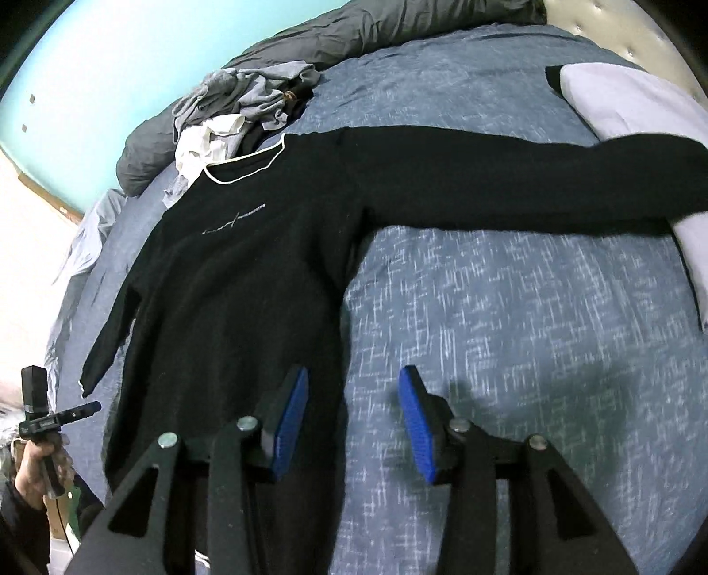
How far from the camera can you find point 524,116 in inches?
8.93

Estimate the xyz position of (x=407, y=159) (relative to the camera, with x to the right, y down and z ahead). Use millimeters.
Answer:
(57, -152, 253)

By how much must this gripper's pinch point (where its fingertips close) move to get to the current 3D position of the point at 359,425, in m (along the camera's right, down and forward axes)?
(0.003, 0.048, 0.046)

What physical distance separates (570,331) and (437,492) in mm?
130

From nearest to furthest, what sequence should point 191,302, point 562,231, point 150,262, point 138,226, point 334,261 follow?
point 562,231
point 334,261
point 191,302
point 150,262
point 138,226

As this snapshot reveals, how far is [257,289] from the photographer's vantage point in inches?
10.16

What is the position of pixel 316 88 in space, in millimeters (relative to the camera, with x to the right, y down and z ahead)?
(-94, -555, 536)

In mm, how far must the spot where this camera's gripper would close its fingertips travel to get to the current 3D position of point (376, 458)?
72

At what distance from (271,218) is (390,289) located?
0.567 feet

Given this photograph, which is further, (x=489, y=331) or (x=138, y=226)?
(x=138, y=226)

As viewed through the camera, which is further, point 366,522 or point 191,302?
point 191,302

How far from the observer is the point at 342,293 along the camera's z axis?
23.4 centimetres

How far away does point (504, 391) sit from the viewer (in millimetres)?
140

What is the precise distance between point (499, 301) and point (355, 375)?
11.7cm

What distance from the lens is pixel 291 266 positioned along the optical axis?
0.799 ft

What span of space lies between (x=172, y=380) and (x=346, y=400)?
0.229 meters

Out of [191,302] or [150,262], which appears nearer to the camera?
[191,302]

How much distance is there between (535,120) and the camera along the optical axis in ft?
0.712

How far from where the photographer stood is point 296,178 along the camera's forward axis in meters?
0.321

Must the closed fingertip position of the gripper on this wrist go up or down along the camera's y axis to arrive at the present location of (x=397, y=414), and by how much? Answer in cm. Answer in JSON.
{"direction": "down", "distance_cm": 3.7}

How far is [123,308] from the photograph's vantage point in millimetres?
373

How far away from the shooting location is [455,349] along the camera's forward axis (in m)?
0.170

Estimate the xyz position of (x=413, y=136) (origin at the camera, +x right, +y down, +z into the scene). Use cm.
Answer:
(7.0, -19.4, 26.6)

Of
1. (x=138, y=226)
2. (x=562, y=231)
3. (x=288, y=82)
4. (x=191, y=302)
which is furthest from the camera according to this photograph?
(x=138, y=226)

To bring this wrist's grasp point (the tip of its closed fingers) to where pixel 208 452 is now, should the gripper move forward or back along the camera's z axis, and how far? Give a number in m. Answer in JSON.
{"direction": "back", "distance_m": 0.064}

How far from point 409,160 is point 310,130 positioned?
263 millimetres

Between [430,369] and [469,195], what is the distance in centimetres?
14.8
